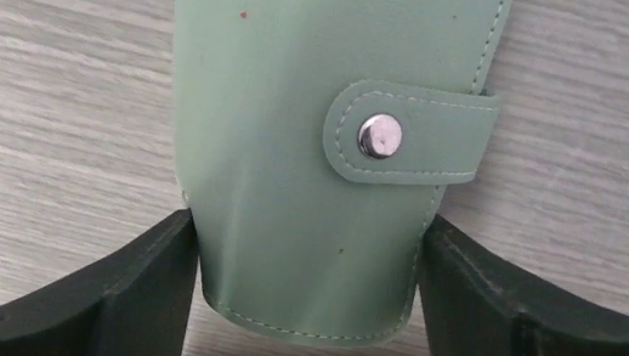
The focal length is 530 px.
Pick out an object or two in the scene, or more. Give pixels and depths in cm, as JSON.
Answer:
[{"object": "sage-green card holder", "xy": [343, 103], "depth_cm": 10.8}]

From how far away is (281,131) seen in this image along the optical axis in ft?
0.369

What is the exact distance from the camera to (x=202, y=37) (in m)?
0.116

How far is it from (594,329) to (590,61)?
89mm

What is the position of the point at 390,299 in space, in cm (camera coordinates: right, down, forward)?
(1.9, 3.1, 13.5)

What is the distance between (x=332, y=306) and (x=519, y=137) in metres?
0.067

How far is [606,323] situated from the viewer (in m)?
0.070

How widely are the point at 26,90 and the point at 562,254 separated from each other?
16.1 centimetres

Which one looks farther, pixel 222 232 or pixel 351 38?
pixel 222 232

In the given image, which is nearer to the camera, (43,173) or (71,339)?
(71,339)

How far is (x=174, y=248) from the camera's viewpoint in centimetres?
12.1

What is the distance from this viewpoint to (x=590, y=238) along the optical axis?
0.153 m

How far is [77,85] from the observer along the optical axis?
5.60 inches

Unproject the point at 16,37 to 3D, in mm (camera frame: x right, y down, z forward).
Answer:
(-79, -37, 137)

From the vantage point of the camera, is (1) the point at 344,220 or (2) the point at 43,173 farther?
(2) the point at 43,173

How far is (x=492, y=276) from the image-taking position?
0.096 meters

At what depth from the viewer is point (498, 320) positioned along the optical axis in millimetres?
84

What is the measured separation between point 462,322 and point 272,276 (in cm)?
4.6
